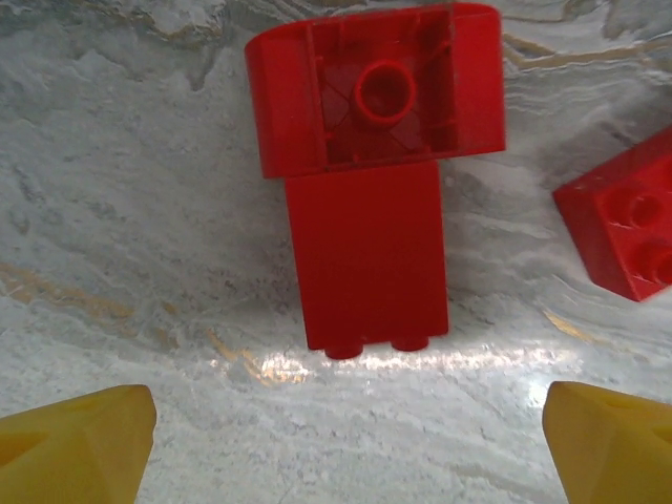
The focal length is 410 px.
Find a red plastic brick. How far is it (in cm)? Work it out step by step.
Location: (368, 233)
Endpoints: (360, 170), (381, 341)
Size in the image = sqrt((381 - 360)**2 + (341 - 170)**2) = 172 px
Physical size ~ 3.7 cm
Depth = focal length * physical size / size in the image = 410 * 3.7 / 172 = 8.8 cm
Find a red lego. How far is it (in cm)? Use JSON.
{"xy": [616, 207], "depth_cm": 9.8}
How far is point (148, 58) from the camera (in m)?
0.11
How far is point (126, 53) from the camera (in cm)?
10.7
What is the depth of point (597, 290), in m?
0.12
